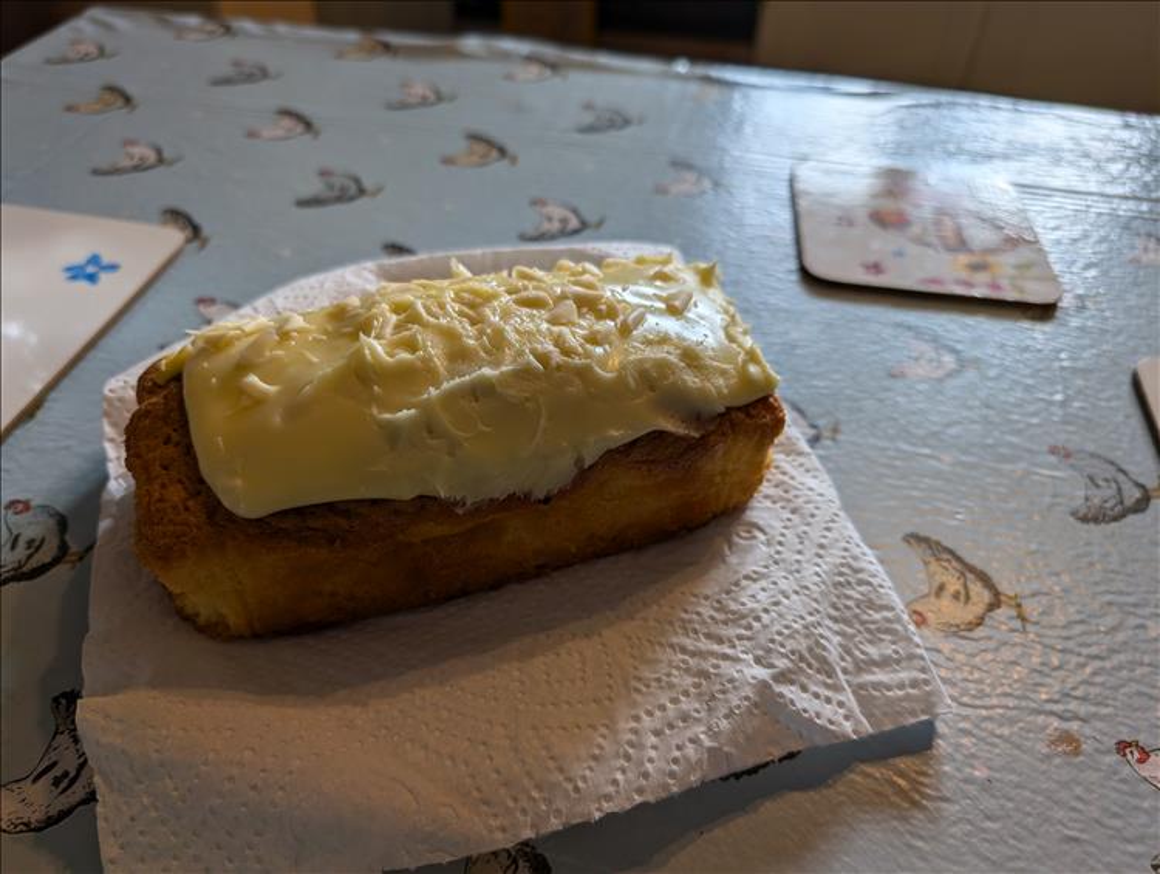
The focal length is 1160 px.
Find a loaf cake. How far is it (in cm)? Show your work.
Pixel: (441, 438)
Opposite edges: (139, 503), (771, 373)
Size in the image = sqrt((771 - 139)^2 + (503 - 373)^2) = 645 px
Real size: about 14.9 cm
Distance from the camera = focal length * real size / size in the image = 1160 * 14.9 / 645 = 26.8 cm
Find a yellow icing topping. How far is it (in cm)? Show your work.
Pixel: (460, 382)
Opposite edges: (191, 424), (752, 341)
Size in the image = sqrt((752 - 191)^2 + (424 - 341)^2) = 567 px
Real size: about 13.1 cm
Distance from the camera = focal length * real size / size in the image = 1160 * 13.1 / 567 = 26.8 cm
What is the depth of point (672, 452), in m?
0.280
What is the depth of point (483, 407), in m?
0.261
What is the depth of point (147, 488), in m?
0.261
